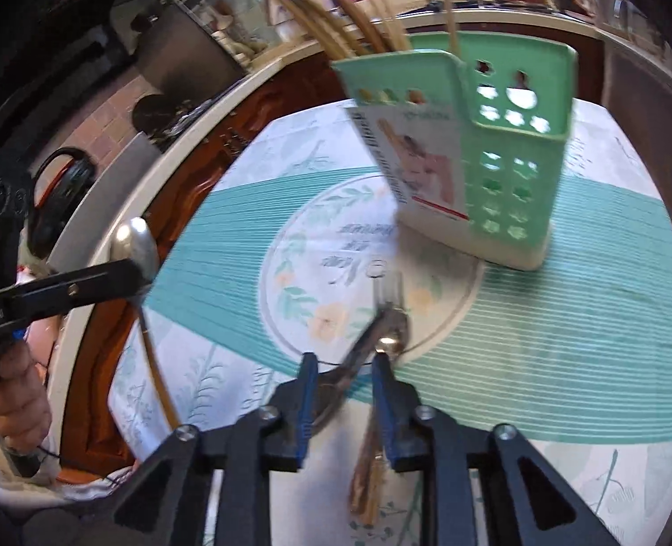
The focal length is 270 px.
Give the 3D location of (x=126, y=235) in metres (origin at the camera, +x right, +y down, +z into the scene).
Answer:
(-0.107, -0.021, 0.108)

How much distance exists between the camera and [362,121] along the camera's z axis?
139 mm

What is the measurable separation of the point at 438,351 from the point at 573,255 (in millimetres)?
127

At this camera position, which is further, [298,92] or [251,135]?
[298,92]

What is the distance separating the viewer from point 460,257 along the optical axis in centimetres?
18.1

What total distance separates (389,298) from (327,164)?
0.691 feet

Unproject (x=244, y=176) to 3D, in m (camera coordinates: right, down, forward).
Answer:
(-0.151, -0.162, 0.414)

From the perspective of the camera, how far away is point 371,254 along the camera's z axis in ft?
0.71

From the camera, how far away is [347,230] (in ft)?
0.79

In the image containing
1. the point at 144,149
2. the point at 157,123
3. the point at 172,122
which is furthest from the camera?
the point at 157,123

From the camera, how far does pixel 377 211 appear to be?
0.24 metres

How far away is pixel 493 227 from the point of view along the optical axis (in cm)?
14.3

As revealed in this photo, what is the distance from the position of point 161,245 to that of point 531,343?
2.006 ft

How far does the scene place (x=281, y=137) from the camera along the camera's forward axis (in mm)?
445

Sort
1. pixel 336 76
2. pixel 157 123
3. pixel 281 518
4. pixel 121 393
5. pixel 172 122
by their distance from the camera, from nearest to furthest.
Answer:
pixel 281 518 → pixel 121 393 → pixel 172 122 → pixel 336 76 → pixel 157 123

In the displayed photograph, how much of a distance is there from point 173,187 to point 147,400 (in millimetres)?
440

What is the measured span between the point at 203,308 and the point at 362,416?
20.7cm

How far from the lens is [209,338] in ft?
0.80

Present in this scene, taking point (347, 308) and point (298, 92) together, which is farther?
point (298, 92)

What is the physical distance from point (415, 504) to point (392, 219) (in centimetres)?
21.2

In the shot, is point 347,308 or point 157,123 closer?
point 347,308

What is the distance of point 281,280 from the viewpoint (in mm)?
241

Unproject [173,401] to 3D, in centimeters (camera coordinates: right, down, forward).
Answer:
(-16.9, 12.8, 22.0)
